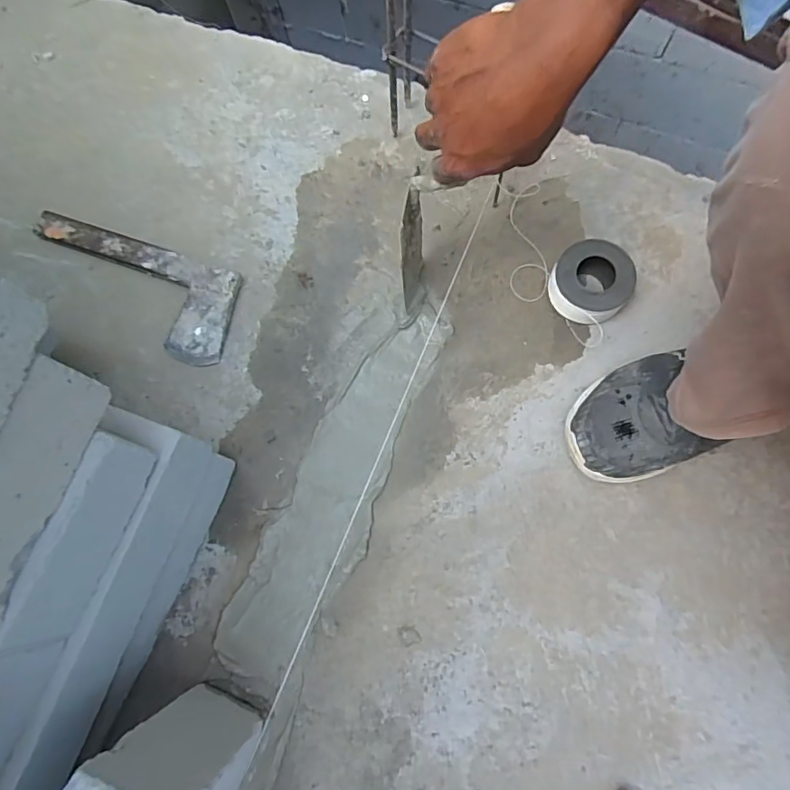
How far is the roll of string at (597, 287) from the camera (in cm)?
56.7
